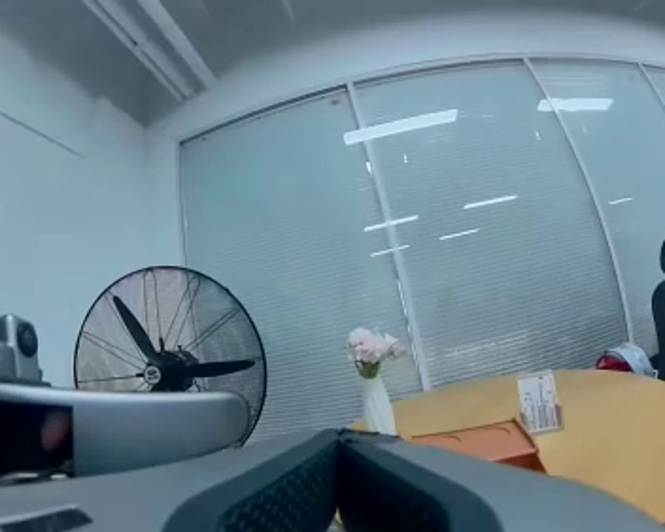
1. How far into the scene is the spot at (418,331), counting from the camera?
Options: 39cm | 22cm | 69cm | 121cm
121cm
2. Compared with the spot at (303,299), is the spot at (235,104) closer to the camera?
Options: No | Yes
No
3. please estimate depth for the spot at (231,189)
Options: 330cm | 70cm | 714cm | 152cm
152cm
4. Tell me the distance from the camera to the spot at (82,306).
Options: 104cm | 51cm
104cm
5. Camera distance of the spot at (272,336)?
Options: 134cm | 69cm
134cm
6. is the spot at (492,317) closer than 80cm to the camera
Options: Yes | No
No
7. Give the 3D distance separating the spot at (231,189) and the spot at (303,299).
Options: 74cm | 150cm
74cm
8. distance from the spot at (272,336) to the spot at (492,317)?
Options: 103cm | 34cm | 71cm | 49cm
103cm
